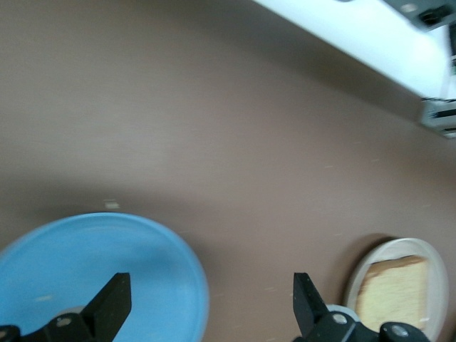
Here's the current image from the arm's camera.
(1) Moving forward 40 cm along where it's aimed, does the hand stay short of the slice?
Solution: no
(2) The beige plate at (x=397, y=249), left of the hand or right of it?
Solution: right
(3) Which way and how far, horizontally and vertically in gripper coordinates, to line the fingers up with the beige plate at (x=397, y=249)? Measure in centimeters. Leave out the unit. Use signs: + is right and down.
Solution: [+26.3, +7.2]
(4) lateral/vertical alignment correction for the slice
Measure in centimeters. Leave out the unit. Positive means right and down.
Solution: [+24.5, +12.7]
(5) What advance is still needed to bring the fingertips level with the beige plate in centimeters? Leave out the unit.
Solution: 24.4
